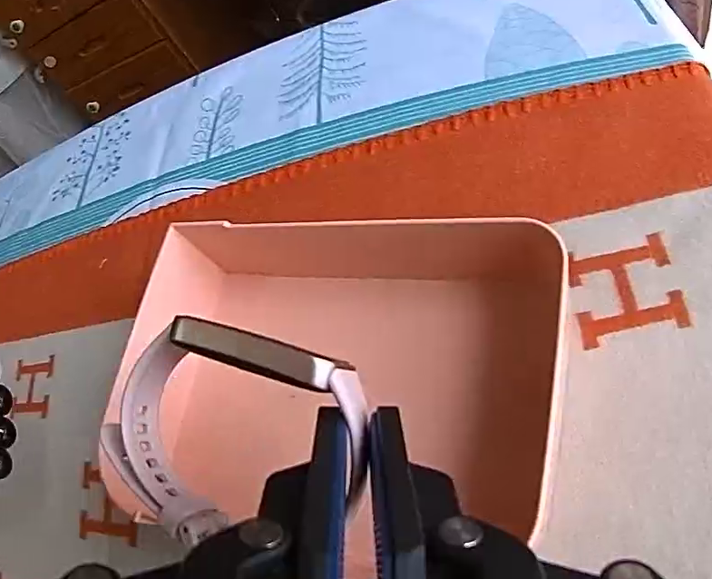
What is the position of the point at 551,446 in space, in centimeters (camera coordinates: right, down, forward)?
(5.6, 4.5, 14.8)

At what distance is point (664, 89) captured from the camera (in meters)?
0.236

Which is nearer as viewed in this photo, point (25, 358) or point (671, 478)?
point (671, 478)

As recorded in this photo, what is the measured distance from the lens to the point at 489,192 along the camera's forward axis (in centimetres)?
25.0

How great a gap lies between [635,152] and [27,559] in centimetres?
39.5

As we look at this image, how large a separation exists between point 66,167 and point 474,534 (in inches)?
18.56

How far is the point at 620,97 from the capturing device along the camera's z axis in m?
0.245

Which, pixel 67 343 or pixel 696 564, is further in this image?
pixel 67 343

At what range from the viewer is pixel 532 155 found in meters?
0.250

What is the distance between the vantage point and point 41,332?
33.8 cm

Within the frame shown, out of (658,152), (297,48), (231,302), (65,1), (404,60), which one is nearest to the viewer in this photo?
(658,152)

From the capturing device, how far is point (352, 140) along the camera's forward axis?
0.304 meters

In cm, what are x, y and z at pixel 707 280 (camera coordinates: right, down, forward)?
(14.1, -0.3, 19.1)

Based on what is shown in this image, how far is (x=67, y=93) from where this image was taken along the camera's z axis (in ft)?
3.769

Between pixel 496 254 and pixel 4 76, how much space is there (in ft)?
4.395

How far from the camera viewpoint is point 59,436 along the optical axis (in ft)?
0.947

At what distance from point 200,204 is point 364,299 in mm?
136

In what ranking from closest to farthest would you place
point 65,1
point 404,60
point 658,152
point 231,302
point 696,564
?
point 696,564, point 658,152, point 231,302, point 404,60, point 65,1

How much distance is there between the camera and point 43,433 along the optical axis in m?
0.296

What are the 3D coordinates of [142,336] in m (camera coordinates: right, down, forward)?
(-0.095, 0.021, 0.235)

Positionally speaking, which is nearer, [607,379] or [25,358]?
[607,379]

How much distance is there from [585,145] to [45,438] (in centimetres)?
34.2

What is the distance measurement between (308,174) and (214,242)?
75 millimetres
